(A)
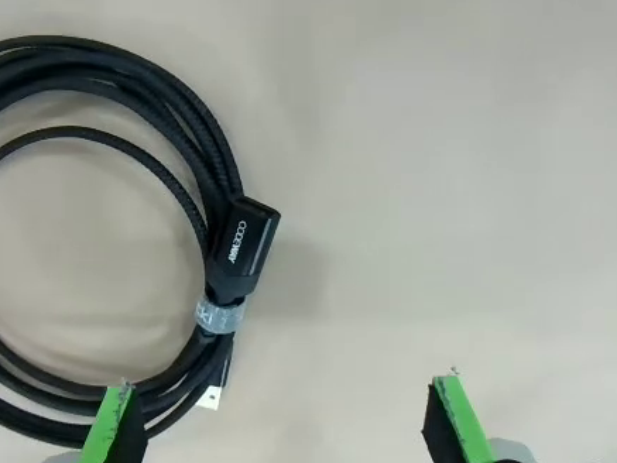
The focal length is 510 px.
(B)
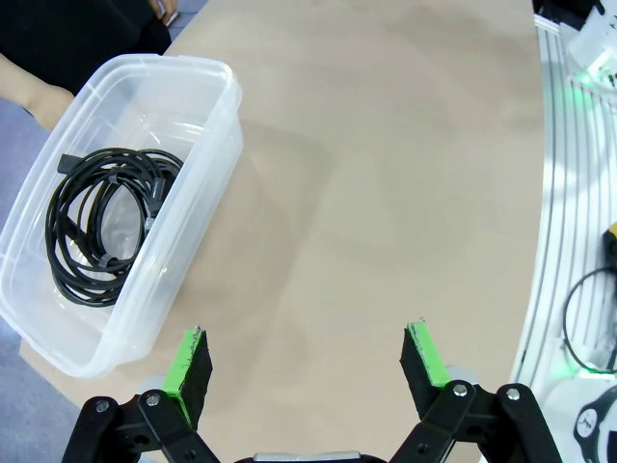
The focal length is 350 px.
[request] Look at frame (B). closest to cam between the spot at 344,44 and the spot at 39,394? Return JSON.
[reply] {"result": "spot at 344,44"}
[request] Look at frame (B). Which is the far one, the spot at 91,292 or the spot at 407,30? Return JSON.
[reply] {"result": "spot at 407,30"}
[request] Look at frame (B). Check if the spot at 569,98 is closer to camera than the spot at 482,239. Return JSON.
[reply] {"result": false}
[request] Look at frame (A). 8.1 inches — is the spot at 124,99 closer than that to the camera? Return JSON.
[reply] {"result": true}
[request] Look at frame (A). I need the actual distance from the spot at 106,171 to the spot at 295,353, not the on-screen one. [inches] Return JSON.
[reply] {"result_in": 4.1}
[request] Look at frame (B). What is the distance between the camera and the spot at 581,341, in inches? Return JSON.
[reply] {"result_in": 16.9}
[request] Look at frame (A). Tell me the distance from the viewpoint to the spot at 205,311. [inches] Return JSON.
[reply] {"result_in": 6.8}
